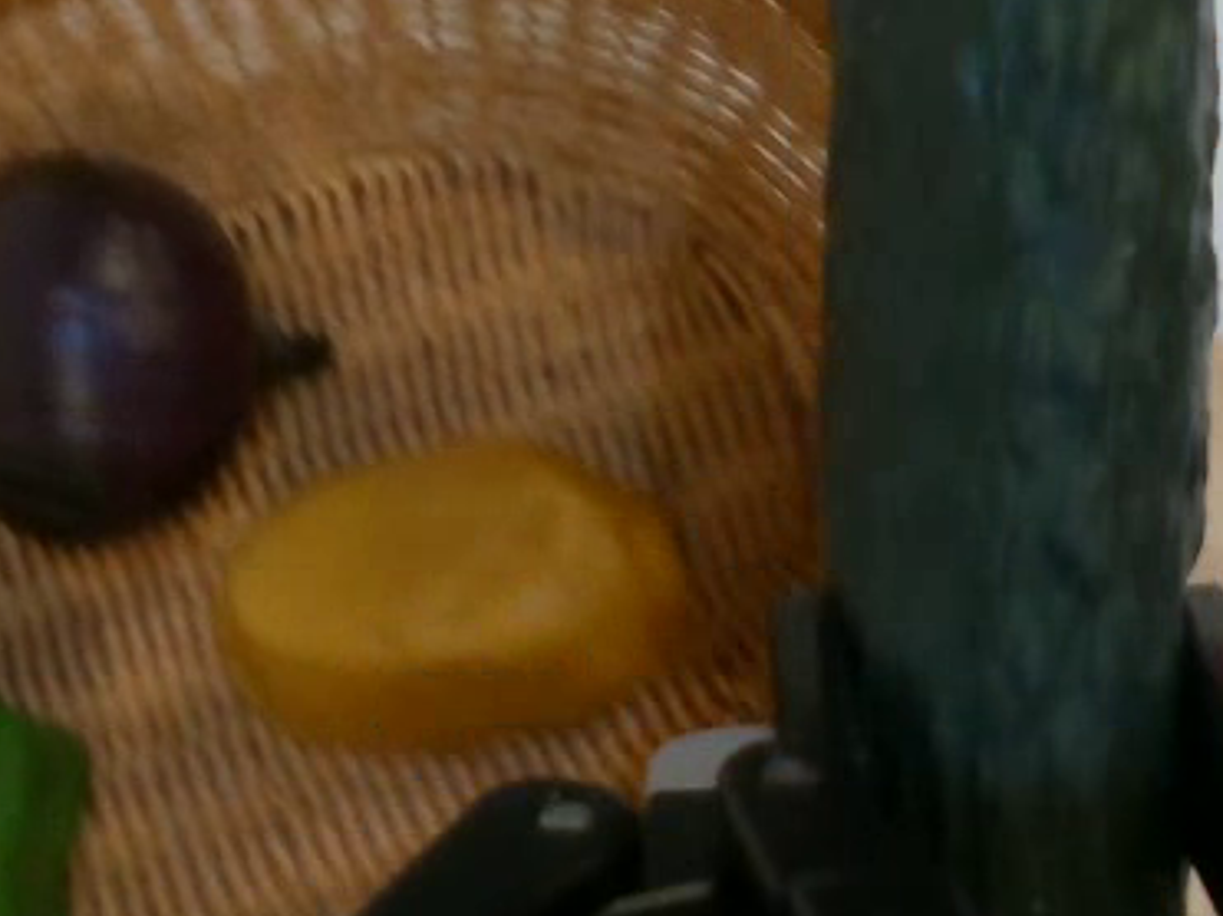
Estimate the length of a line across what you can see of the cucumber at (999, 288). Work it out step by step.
True span ≈ 3.1 cm
Opposite edges: (828, 285), (1213, 293)
Span in pixels = √((1213 - 828)² + (293 - 285)²) = 385 px
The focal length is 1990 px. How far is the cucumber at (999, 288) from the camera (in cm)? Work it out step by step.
Depth = focal length × true span / span in pixels = 1990 × 3.1 / 385 = 16.0 cm
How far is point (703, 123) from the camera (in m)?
0.44
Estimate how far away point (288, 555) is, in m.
0.38
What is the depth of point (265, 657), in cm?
37.5
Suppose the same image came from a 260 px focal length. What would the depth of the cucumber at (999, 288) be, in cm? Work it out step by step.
Depth = focal length × true span / span in pixels = 260 × 3.1 / 385 = 2.1 cm
